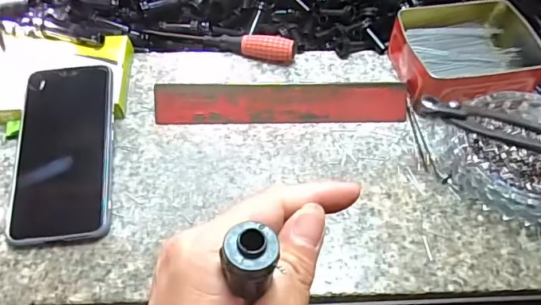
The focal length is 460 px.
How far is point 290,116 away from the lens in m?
0.424

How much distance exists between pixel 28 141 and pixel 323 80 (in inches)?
10.83

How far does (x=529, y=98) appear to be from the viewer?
417mm

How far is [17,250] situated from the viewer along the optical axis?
1.136 ft

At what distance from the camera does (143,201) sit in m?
0.373

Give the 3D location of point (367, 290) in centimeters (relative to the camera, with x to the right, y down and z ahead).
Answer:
(7.1, 10.1, 33.5)

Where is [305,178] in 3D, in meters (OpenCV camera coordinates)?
(0.030, 0.022, 0.391)

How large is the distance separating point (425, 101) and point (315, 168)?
106 millimetres

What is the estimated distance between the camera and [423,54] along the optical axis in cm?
45.4

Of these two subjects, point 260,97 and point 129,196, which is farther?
point 260,97

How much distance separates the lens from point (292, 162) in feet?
1.310

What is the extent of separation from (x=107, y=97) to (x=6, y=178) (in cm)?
10.7

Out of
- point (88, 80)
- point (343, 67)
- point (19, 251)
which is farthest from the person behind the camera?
point (343, 67)

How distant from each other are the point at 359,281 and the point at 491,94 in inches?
8.23

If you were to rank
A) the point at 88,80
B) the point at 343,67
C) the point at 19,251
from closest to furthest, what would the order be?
the point at 19,251
the point at 88,80
the point at 343,67

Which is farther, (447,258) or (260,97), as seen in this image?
(260,97)

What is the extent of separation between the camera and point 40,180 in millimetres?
357

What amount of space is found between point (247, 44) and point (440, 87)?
0.624 feet

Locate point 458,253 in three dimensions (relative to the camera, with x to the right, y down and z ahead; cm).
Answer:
(14.5, 7.8, 35.3)

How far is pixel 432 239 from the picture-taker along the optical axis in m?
0.359

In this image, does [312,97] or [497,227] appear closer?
[497,227]

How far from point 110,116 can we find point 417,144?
27.2cm

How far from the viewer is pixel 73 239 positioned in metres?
0.347
